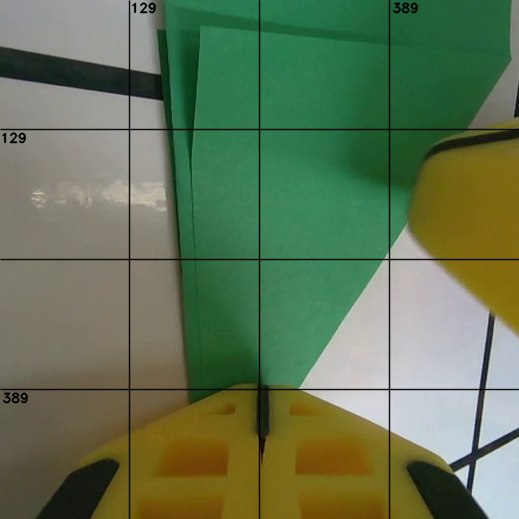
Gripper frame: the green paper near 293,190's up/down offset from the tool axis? 4.0 centimetres up
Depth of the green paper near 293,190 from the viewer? approximately 9.1 centimetres
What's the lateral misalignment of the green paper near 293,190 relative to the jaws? 0.6 centimetres to the right
